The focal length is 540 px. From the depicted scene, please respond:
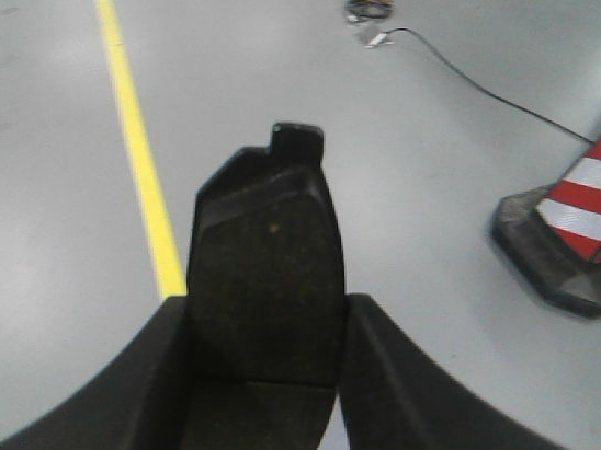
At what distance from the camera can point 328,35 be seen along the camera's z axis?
210.4 cm

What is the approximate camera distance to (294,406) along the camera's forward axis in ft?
0.394

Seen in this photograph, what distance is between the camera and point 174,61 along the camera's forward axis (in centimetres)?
186.9

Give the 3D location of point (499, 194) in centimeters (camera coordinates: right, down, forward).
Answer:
(57.2, -9.0, 160.8)

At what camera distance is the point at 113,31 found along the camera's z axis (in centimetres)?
195.2

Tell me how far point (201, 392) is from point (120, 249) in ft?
4.139

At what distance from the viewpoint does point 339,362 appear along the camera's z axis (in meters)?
0.118

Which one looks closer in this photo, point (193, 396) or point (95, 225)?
point (193, 396)

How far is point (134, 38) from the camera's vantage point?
1934 millimetres

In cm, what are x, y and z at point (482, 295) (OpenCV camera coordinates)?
(43.8, 16.9, 136.4)

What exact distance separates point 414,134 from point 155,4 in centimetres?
117.7

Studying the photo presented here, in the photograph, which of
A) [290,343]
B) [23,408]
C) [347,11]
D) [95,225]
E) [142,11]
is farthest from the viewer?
[347,11]

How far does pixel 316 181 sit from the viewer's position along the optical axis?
0.372 ft

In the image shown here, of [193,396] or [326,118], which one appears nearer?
[193,396]

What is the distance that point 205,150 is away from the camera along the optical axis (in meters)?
1.575

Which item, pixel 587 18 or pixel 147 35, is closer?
pixel 147 35

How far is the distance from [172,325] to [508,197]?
5.078 ft

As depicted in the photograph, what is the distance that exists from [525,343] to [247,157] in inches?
51.85

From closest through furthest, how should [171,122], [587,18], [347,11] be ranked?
1. [171,122]
2. [347,11]
3. [587,18]

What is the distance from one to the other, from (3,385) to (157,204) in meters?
0.550

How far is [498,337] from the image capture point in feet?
4.233

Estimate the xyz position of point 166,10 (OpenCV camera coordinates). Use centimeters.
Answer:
(-53.3, -85.4, 209.6)

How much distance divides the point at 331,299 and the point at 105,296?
1.199 meters
